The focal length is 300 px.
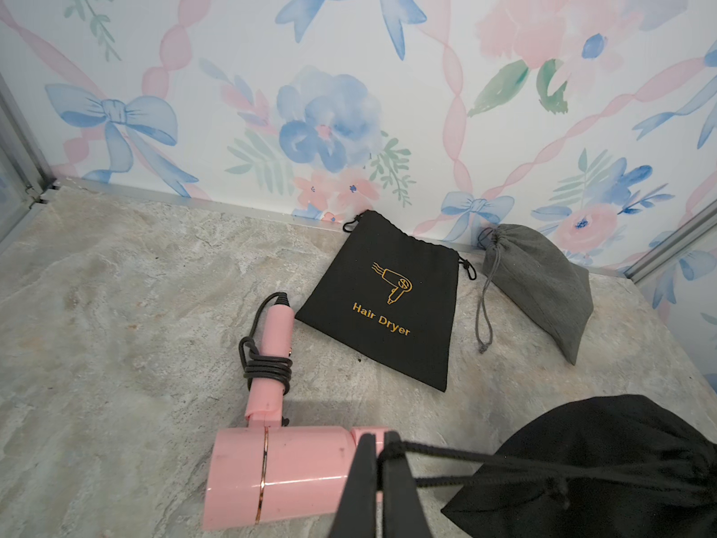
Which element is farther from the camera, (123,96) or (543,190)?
(543,190)

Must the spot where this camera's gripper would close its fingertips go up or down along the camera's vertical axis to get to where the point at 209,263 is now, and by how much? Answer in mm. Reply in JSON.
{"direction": "up", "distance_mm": 59}

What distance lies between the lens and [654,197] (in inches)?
22.21

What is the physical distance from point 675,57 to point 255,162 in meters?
0.619

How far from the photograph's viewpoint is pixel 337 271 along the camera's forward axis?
1.490 ft

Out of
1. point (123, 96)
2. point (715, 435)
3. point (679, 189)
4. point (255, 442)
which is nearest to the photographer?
point (255, 442)

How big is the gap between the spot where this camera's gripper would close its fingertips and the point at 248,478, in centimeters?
19.0

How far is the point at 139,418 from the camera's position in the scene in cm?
30.0

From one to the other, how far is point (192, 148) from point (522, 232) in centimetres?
54.9

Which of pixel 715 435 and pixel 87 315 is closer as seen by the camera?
pixel 87 315

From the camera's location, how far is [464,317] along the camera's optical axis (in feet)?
1.567

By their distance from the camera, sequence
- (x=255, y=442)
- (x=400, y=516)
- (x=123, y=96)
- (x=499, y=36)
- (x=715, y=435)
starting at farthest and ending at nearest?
1. (x=715, y=435)
2. (x=123, y=96)
3. (x=499, y=36)
4. (x=255, y=442)
5. (x=400, y=516)

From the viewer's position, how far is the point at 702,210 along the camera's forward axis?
23.20 inches

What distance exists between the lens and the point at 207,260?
1.408 ft

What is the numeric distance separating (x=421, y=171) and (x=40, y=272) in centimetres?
51.3

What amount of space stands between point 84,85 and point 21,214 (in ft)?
0.569

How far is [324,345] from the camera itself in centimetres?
39.1

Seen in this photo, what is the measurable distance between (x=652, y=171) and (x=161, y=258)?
82.4cm

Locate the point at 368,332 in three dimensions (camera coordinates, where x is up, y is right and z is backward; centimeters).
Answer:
(-8.1, 1.5, -40.9)

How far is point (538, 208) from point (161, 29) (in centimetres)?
63.2

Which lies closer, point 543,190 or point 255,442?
point 255,442

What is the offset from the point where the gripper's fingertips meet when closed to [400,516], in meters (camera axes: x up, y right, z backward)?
(0.004, 0.002, 0.033)

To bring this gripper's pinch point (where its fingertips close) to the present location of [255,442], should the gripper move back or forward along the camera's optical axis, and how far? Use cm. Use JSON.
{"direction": "forward", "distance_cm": 15.5}

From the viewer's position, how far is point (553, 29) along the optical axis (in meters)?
0.372

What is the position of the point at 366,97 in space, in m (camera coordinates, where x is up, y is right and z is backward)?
(0.223, 0.013, -0.423)

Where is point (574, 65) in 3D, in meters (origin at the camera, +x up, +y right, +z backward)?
(0.264, 0.300, -0.401)

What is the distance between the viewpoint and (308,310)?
15.77 inches
